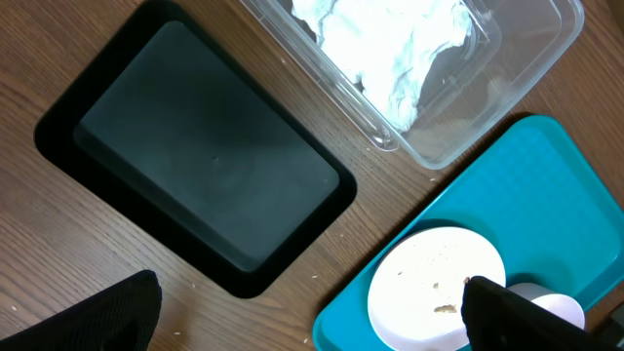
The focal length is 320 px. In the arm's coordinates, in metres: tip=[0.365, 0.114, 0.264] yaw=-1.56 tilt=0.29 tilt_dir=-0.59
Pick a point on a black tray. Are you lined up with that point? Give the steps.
Black tray: pixel (166, 131)
Going straight down, the gripper lands at: (274, 154)
Gap right in the image ≈ -0.113 m
Gap up in the image ≈ 0.026 m
Image right, in the arm's axes = (cos(yaw), sin(yaw)) = (cos(-1.56), sin(-1.56)) = (0.011, -1.000)
Image up, in the arm's axes = (-sin(yaw), cos(yaw)) = (1.000, 0.011)
Move = gap right · image right + gap up · image up = -0.113 · (0.011, -1.000) + 0.026 · (1.000, 0.011) = (0.025, 0.113) m
New position = tip + move = (0.365, 0.114) + (0.025, 0.113) = (0.390, 0.227) m
Distance to move = √(0.025² + 0.113²) = 0.116 m
Lined up (within 0.02 m)? 0.116 ≥ 0.02, so no
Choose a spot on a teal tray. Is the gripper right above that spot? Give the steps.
Teal tray: pixel (529, 198)
Going straight down, the gripper lands at: (274, 154)
Gap right in the image ≈ 0.333 m
Gap up in the image ≈ -0.063 m
Image right, in the arm's axes = (cos(yaw), sin(yaw)) = (cos(-1.56), sin(-1.56)) = (0.011, -1.000)
Image up, in the arm's axes = (-sin(yaw), cos(yaw)) = (1.000, 0.011)
Move = gap right · image right + gap up · image up = 0.333 · (0.011, -1.000) + (-0.063) · (1.000, 0.011) = (-0.059, -0.334) m
New position = tip + move = (0.365, 0.114) + (-0.059, -0.334) = (0.306, -0.220) m
Distance to move = √((-0.059)² + (-0.334)²) = 0.339 m
Lined up (within 0.02 m)? 0.339 ≥ 0.02, so no
